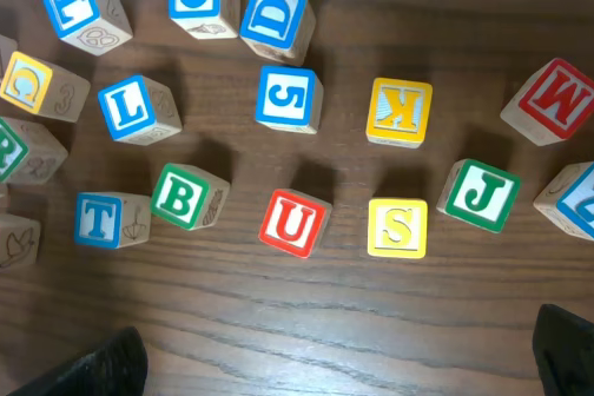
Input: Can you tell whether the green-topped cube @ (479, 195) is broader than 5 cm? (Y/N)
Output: N
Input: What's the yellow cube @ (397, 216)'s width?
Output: 2.9 cm
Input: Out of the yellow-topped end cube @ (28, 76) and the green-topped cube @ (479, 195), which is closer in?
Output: the green-topped cube
